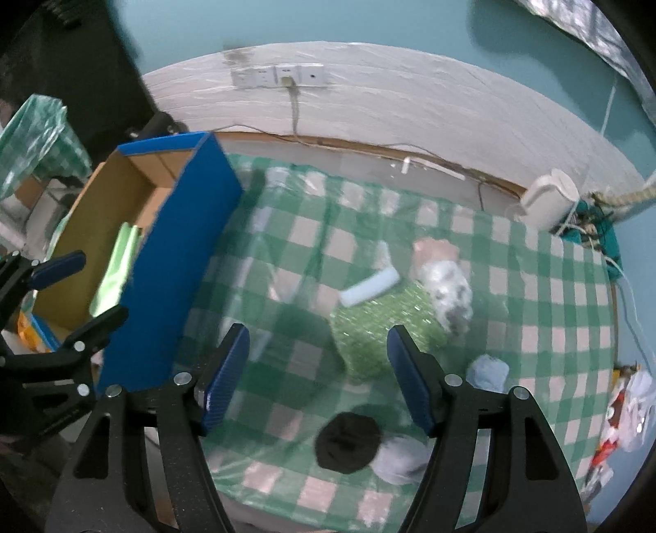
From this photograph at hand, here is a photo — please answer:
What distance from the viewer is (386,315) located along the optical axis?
0.24 meters

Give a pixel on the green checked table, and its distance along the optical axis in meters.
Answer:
(512, 287), 0.252 meters

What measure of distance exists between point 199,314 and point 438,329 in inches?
10.04

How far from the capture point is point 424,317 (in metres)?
0.23

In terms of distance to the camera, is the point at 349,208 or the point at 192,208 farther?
the point at 349,208

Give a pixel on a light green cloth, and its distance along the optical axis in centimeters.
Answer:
(115, 263), 30.6 centimeters

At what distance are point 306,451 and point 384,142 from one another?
879 millimetres

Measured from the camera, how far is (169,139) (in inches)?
10.11

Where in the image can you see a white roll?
(369, 287)

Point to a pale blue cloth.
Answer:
(488, 373)

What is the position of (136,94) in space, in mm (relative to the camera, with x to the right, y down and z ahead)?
(-788, -745, 699)

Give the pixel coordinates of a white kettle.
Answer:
[549, 201]

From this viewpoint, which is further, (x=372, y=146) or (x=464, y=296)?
(x=372, y=146)

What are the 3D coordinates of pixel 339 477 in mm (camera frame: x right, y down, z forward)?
(22, 207, 184)

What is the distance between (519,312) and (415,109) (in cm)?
65.6

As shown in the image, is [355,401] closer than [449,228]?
Yes

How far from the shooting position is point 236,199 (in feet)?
1.07

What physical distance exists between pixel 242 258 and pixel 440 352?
0.24 metres

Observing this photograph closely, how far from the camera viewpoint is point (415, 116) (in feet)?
2.11

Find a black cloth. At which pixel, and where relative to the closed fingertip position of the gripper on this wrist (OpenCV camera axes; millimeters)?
[348,443], offset (24, 103, 33)

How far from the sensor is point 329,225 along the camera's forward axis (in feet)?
0.97

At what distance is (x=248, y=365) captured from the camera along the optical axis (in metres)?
0.23

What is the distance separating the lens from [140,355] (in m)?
0.19
